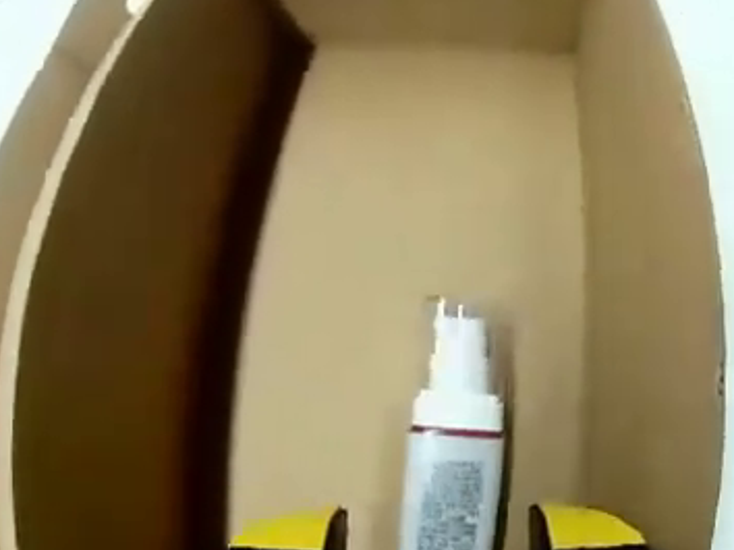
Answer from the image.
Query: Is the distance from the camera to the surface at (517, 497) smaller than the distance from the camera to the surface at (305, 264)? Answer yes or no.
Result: yes
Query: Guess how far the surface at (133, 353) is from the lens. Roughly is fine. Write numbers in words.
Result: thirteen centimetres
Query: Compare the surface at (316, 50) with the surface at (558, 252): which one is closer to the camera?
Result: the surface at (558, 252)
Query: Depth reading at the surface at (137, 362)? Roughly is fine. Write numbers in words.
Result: thirteen centimetres
